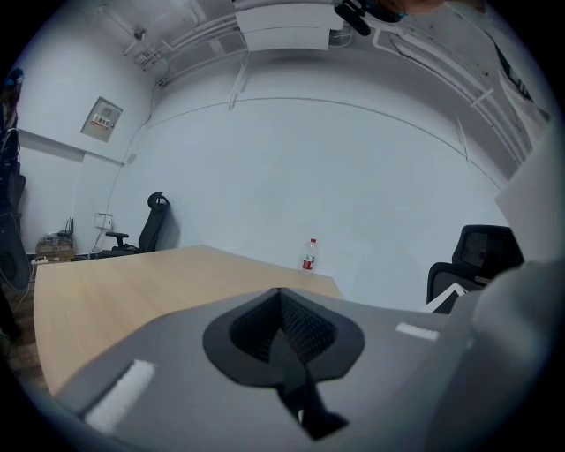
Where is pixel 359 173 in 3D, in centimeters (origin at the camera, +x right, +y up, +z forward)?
(57.2, 36.7, 84.6)

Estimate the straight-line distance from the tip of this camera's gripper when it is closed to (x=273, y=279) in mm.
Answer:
596

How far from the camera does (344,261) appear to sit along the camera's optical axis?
840mm

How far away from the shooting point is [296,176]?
914mm

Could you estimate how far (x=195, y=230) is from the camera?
1.03 m

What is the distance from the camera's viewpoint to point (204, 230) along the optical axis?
3.341ft

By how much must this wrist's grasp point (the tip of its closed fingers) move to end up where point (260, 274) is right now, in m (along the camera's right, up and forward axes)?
(-0.114, -0.221, 0.576)

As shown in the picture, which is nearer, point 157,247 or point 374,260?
point 374,260

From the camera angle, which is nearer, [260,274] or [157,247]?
[260,274]

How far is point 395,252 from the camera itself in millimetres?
783

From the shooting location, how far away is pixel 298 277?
741 millimetres

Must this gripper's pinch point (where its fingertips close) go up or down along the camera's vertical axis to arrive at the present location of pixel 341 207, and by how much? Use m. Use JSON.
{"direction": "up", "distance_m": 0.165}

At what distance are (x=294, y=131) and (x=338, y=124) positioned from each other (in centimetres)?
37.2

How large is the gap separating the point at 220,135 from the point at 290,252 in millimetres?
1191

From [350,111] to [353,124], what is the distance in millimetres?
160

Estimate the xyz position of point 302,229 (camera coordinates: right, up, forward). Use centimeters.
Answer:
(14.8, -3.3, 89.5)

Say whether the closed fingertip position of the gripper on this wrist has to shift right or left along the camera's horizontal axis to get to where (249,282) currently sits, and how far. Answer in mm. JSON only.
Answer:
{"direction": "left", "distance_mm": 151}

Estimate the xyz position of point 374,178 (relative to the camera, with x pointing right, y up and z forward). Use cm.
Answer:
(68.8, 33.2, 82.7)

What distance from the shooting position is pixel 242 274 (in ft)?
2.11

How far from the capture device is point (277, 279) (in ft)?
2.19

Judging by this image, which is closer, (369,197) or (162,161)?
(369,197)

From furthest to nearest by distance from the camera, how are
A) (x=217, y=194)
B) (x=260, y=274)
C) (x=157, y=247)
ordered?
(x=157, y=247) → (x=217, y=194) → (x=260, y=274)

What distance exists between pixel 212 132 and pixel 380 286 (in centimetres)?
194.3

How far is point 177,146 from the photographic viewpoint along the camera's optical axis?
111.8 cm

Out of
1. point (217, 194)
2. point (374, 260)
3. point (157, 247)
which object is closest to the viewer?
point (374, 260)

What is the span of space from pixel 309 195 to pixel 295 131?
54.9cm

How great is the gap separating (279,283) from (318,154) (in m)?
0.90
